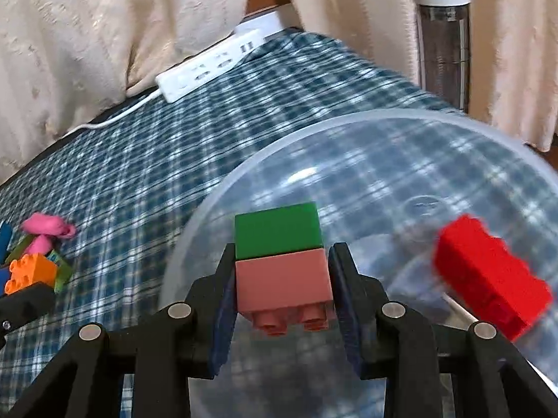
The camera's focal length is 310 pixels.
The real-world length of the green brick seen at (x=288, y=229) comes to approximately 3.1 centimetres.
The depth at the green brick seen at (x=288, y=229) is 10.9 centimetres.
In camera coordinates, the orange block seen at (x=31, y=268) has a depth of 12.8 centimetres.
